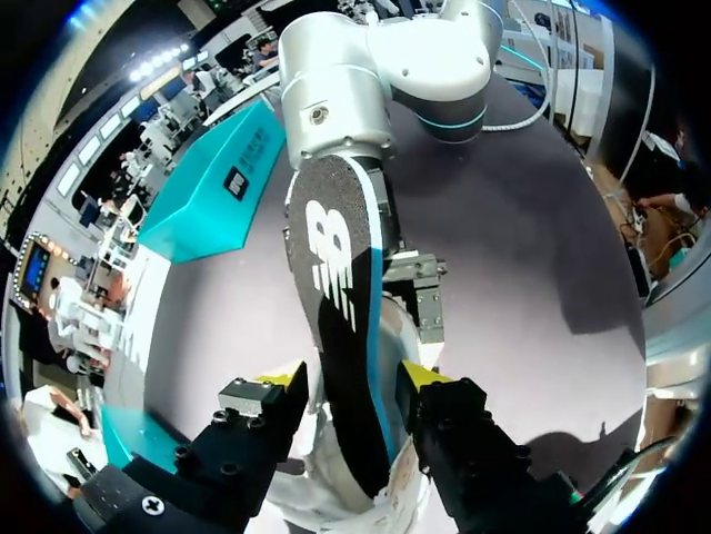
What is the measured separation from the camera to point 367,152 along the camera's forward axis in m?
0.160

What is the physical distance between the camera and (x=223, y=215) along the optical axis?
0.358m

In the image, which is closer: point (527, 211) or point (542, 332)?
point (542, 332)

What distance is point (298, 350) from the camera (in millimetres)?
280

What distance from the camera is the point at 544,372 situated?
0.168 meters

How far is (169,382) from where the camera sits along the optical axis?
33.9cm

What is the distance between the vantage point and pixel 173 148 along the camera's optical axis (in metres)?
3.615

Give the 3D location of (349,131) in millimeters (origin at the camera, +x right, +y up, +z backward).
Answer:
(-3, 100, -146)

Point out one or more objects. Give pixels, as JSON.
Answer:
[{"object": "black insole", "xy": [334, 268]}, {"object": "pale shoe", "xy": [334, 494]}]

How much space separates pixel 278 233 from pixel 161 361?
1.338ft

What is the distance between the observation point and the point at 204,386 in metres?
0.305

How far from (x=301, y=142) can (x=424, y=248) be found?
0.623 ft

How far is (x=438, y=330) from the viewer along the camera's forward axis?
0.183 metres

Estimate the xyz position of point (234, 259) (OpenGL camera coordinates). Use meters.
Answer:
(-0.221, 0.024, -0.399)

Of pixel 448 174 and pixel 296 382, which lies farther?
pixel 448 174

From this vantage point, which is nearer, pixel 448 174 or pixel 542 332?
pixel 542 332

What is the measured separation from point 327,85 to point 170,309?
55.2cm

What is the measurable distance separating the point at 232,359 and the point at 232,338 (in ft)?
0.113
